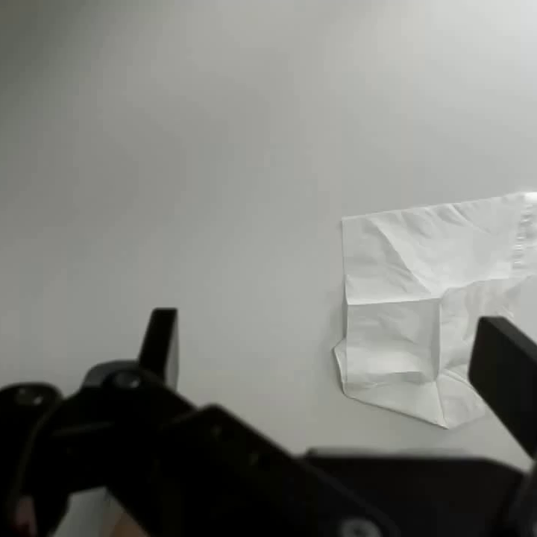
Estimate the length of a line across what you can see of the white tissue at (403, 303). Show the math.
True size ≈ 19.1 cm
Edges: (346, 300), (511, 311)
Apparent size = √((511 − 346)² + (311 − 300)²) = 165 px
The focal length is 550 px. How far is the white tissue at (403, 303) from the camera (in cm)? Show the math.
Distance from the camera = focal length × true size / apparent size = 550 × 19.1 / 165 = 63.7 cm
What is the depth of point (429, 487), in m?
0.089
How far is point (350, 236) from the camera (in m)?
0.576
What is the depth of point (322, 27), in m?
0.510
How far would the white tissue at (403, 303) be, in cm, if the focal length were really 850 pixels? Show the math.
Distance from the camera = focal length × true size / apparent size = 850 × 19.1 / 165 = 98.4 cm
